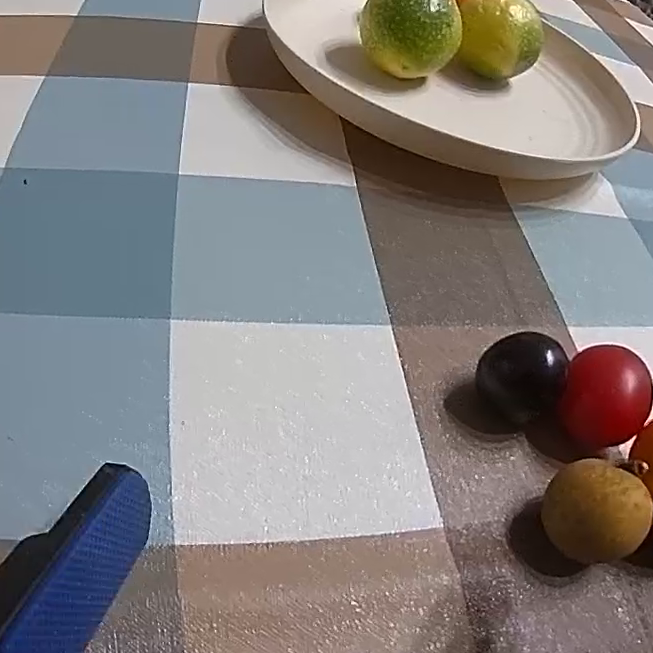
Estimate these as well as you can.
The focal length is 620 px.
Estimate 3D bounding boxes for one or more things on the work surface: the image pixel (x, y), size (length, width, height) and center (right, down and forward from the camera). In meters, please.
black round fruit: [522, 376], [0.021, 0.021, 0.025], [0.051, 0.018, 0.164] m

